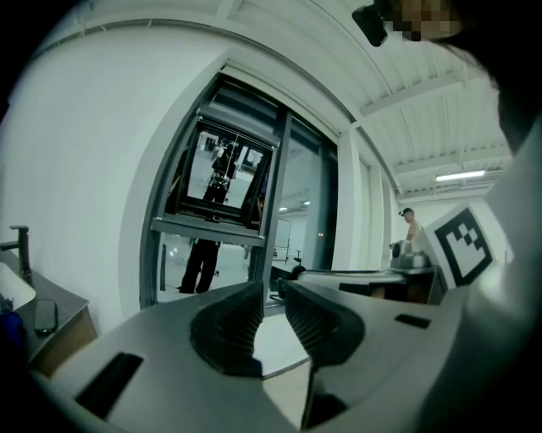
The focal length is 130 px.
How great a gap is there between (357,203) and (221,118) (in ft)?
4.932

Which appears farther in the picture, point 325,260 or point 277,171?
point 325,260

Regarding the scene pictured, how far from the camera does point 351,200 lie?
4.111 ft

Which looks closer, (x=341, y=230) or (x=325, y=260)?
(x=341, y=230)

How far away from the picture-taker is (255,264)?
974 millimetres

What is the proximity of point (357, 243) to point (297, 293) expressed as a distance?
1.439 metres

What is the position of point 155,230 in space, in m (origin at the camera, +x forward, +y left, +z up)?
(0.586, 0.682, -0.080)

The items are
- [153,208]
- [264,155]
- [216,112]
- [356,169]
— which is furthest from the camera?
[356,169]

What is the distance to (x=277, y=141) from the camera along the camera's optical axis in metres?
1.014

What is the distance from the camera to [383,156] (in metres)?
1.747

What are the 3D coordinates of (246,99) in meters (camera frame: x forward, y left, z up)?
(1.084, 0.284, 1.279)

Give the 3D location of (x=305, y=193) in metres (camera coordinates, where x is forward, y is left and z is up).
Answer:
(1.463, -0.379, 0.277)

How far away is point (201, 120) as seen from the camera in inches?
28.82

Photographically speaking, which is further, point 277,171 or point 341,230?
point 341,230

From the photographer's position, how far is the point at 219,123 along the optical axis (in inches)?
31.17

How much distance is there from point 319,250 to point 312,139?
58.58 inches

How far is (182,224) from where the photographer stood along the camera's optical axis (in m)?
0.668

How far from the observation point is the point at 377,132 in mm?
1387

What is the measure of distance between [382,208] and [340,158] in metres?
1.152

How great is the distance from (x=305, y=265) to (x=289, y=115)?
165.1cm

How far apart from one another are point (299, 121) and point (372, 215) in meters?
1.842

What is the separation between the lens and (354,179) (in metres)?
1.253

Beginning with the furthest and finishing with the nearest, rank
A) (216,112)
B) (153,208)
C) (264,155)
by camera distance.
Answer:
1. (264,155)
2. (216,112)
3. (153,208)
